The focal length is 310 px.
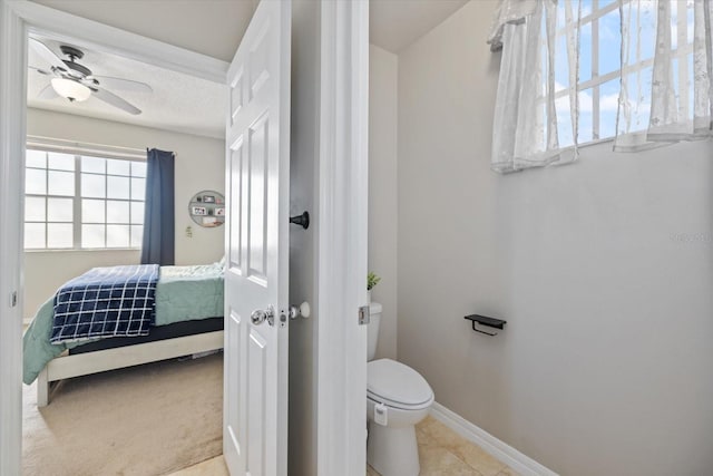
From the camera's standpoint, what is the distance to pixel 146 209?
4410 millimetres

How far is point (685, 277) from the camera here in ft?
3.46

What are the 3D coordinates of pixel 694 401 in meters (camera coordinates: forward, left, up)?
(1.03, -1.13, -0.55)

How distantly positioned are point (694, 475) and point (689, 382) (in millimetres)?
299

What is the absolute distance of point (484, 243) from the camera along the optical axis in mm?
1677

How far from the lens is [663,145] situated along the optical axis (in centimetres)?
108

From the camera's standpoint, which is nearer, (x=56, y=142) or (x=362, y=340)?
(x=362, y=340)

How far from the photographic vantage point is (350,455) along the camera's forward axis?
36.3 inches

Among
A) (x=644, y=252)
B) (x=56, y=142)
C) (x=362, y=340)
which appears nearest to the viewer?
(x=362, y=340)

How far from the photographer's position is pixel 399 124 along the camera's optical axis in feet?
7.20

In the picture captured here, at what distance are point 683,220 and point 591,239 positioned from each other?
0.27m

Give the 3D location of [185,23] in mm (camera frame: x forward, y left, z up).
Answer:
(1494, 830, 1038)

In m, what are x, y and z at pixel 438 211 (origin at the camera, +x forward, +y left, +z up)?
(1.92, -0.51, 0.17)

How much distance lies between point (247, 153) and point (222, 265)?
2.51 metres

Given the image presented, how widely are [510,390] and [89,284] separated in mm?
2914

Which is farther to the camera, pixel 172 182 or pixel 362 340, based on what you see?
pixel 172 182

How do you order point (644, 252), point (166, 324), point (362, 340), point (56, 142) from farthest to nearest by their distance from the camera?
1. point (56, 142)
2. point (166, 324)
3. point (644, 252)
4. point (362, 340)

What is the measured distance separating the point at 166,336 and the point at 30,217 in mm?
3039

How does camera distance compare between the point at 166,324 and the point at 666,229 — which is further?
the point at 166,324

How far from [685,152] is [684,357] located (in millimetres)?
702

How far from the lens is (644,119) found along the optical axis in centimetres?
108

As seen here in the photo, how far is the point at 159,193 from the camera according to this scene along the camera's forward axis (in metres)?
4.49

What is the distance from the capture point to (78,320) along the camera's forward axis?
2201mm
